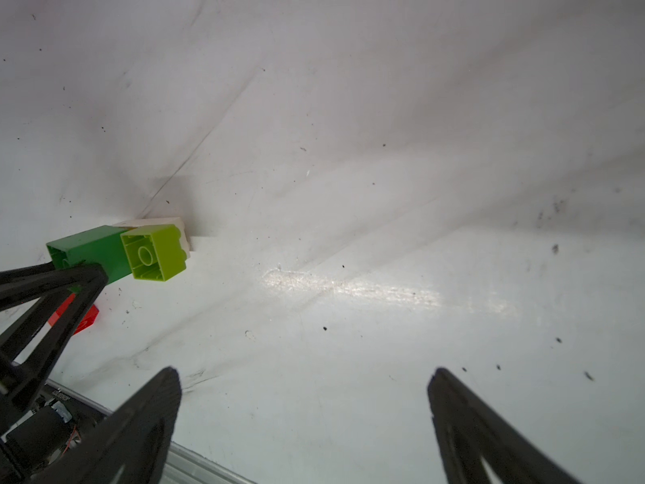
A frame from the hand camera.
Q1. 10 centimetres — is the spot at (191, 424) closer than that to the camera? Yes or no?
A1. No.

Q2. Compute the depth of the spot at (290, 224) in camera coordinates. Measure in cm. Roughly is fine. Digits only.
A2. 17

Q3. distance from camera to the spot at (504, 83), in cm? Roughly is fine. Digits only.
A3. 12

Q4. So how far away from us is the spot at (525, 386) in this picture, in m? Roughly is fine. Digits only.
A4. 0.16

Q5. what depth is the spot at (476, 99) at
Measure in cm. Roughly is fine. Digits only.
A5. 12

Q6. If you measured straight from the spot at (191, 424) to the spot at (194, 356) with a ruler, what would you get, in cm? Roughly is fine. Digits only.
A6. 10

